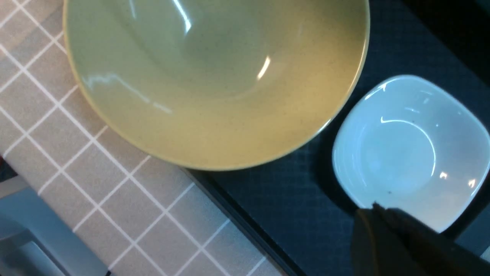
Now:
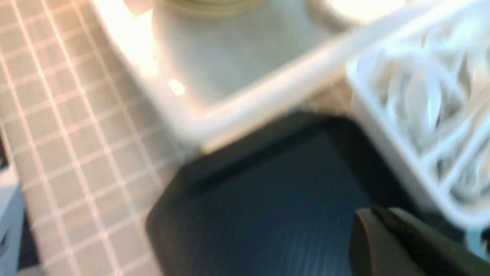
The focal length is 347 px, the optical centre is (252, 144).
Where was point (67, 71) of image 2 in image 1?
out of view
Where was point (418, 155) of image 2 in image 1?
out of view
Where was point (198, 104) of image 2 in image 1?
out of view
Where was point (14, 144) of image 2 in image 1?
out of view
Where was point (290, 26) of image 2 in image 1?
out of view
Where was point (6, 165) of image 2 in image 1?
out of view
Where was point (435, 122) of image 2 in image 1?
out of view
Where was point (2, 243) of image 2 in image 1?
out of view
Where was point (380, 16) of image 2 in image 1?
out of view
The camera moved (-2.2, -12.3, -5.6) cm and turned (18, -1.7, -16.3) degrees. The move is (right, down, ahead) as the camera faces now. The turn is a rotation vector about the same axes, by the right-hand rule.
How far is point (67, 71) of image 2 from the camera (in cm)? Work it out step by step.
Match in image 1: out of view, so can't triangulate
Depth by eye ≈ 48.4 cm
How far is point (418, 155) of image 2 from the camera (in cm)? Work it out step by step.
Match in image 1: out of view, so can't triangulate
Depth by eye ≈ 39.5 cm
